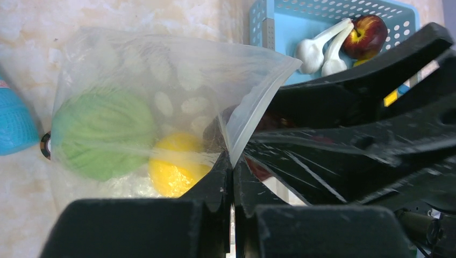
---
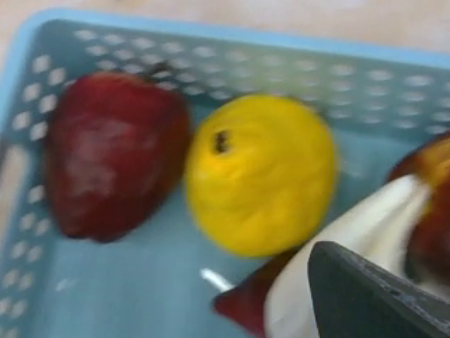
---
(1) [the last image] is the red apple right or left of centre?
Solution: Left.
